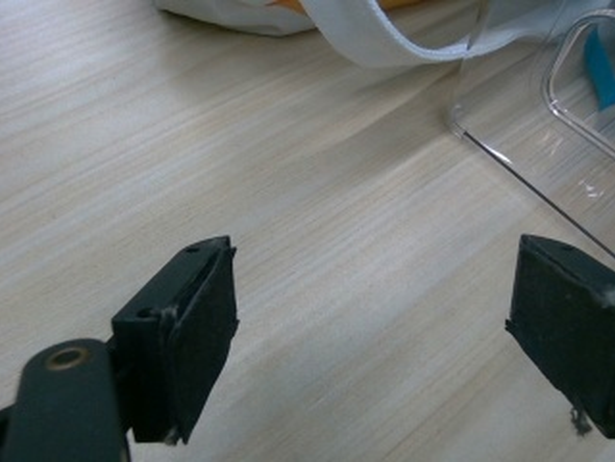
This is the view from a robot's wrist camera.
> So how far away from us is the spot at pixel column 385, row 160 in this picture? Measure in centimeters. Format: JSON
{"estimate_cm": 16.7}
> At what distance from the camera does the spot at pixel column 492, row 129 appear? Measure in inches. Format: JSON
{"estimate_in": 6.9}
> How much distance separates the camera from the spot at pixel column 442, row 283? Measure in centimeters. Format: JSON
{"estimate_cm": 14.0}
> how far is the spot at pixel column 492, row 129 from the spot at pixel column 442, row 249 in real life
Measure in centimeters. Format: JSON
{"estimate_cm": 6.6}
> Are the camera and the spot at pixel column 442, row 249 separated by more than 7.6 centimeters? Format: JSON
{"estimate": true}
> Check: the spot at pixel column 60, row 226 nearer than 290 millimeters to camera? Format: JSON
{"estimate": true}
